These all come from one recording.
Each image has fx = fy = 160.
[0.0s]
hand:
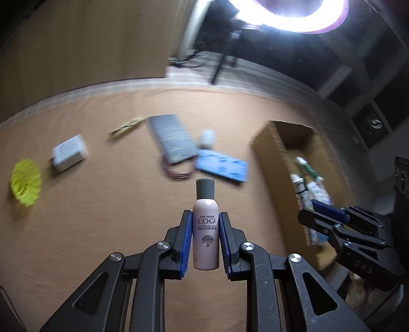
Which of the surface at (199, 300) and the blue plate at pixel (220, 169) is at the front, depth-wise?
The surface at (199, 300)

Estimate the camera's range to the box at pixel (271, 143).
237 millimetres

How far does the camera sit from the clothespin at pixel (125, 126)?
208 millimetres

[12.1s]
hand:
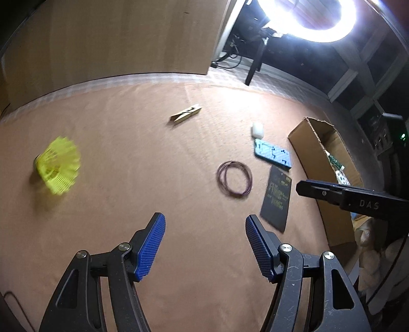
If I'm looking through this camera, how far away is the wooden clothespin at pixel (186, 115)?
230 millimetres

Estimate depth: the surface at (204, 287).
140 millimetres

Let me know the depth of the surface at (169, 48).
250 millimetres

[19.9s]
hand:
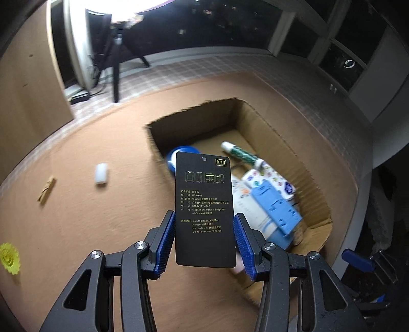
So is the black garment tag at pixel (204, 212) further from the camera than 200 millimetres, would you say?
No

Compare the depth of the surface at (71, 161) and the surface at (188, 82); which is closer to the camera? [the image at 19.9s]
The surface at (71, 161)

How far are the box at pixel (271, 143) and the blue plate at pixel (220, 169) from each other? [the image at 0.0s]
94 millimetres

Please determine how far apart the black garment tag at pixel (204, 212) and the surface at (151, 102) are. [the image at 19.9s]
282 millimetres

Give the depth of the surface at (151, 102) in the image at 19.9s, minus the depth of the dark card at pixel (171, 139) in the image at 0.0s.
65 millimetres

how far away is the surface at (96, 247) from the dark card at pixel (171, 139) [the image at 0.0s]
188 millimetres

